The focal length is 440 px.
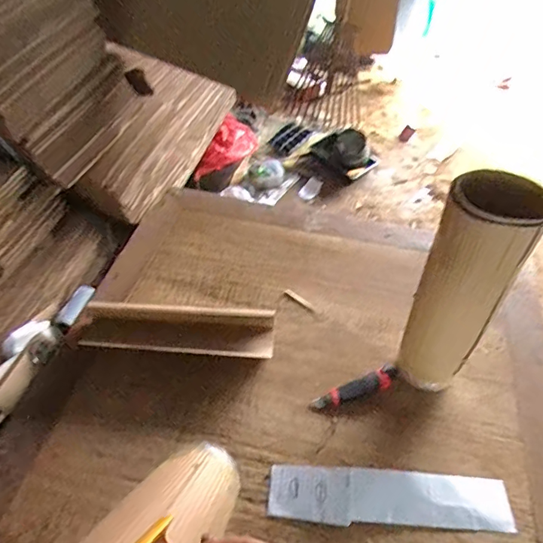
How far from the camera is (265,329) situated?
91.0cm

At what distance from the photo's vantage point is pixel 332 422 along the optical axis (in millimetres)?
797

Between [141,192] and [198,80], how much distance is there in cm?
46.0

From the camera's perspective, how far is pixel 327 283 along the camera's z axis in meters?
1.011

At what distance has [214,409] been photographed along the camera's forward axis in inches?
31.84

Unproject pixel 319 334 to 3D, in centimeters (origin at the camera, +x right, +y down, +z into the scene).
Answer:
(10.1, 13.3, 93.0)

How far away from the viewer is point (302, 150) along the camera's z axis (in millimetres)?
2102

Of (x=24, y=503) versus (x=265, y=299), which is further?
(x=265, y=299)

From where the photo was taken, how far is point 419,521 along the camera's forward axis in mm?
684

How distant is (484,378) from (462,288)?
0.343 metres

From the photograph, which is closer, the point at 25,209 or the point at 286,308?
the point at 25,209

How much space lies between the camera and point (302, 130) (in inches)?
85.75

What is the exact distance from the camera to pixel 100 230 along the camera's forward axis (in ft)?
3.410

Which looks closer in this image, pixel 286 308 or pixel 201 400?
pixel 201 400

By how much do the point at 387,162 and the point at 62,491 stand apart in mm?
1962

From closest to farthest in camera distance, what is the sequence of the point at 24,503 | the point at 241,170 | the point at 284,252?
the point at 24,503 < the point at 284,252 < the point at 241,170

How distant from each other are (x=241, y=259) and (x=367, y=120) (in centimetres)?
163.5

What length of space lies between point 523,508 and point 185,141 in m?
1.109

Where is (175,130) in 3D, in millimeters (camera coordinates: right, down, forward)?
(-246, -362, 1126)

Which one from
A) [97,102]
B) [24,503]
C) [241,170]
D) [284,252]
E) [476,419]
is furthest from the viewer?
[241,170]

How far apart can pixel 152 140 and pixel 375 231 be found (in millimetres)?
597

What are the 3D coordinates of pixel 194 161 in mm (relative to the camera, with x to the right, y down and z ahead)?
(-243, -345, 1382)

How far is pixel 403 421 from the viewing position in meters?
0.799
